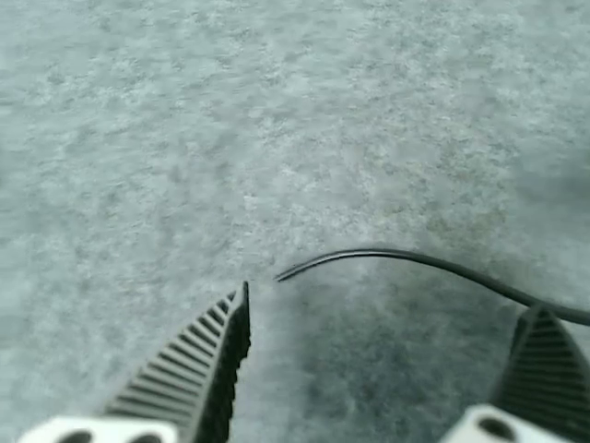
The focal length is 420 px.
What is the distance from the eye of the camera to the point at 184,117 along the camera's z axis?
0.214 m

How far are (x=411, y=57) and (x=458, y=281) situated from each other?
0.120 meters

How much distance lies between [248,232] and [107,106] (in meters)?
0.110

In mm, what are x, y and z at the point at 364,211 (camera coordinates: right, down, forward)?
(31, -5, 183)

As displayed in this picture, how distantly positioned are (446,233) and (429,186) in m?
0.023

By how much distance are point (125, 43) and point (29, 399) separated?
0.622 ft

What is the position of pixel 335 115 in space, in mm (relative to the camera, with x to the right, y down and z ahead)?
(21, -53, 205)

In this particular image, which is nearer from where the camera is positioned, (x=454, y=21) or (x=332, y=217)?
(x=332, y=217)

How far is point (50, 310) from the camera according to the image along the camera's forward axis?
0.178 m

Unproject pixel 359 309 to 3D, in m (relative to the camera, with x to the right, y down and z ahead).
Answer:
(0.026, 0.035, 0.166)

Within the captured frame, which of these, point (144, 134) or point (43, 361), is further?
point (144, 134)

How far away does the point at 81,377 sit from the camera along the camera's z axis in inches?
6.50

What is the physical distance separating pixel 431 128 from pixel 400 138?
0.052 ft

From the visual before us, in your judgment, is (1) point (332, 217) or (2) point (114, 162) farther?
(2) point (114, 162)

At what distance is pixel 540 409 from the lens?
72 mm

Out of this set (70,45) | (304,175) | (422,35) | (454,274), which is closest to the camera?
(454,274)

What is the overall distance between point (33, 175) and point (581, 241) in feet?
0.823

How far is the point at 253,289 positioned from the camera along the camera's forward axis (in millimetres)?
173

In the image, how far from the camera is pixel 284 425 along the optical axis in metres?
0.151

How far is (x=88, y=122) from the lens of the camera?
219mm

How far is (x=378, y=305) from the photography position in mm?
166

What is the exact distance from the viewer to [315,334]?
163 mm

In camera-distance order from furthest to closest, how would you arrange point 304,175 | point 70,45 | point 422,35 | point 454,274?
point 70,45, point 422,35, point 304,175, point 454,274
